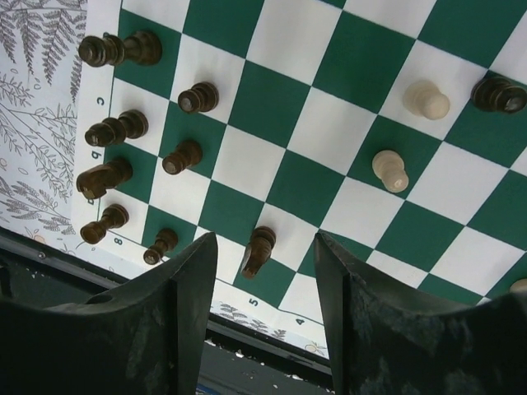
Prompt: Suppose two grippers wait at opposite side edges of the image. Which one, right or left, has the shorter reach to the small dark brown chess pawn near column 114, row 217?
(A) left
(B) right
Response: (A)

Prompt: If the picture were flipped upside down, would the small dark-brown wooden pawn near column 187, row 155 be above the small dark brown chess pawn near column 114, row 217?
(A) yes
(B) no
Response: (B)

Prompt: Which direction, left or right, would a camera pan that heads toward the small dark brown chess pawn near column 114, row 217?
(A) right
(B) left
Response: (B)

